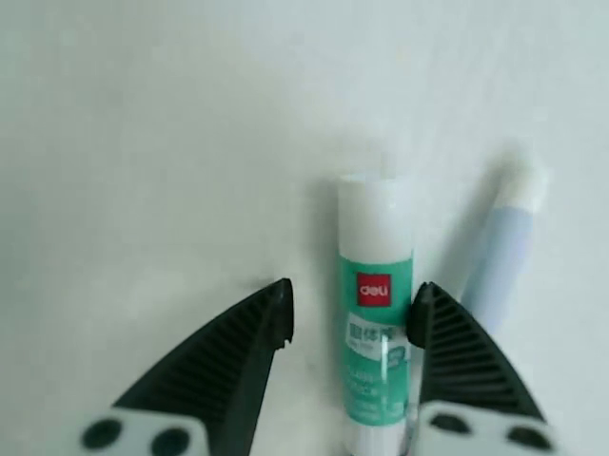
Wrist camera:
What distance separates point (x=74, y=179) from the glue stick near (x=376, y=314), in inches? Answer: 3.8
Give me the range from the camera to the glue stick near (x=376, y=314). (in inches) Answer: 5.0
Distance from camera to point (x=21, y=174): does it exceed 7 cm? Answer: Yes
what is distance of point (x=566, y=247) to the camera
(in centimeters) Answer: 14.1
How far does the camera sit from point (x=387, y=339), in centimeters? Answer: 12.9
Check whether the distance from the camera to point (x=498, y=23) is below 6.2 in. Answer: Yes
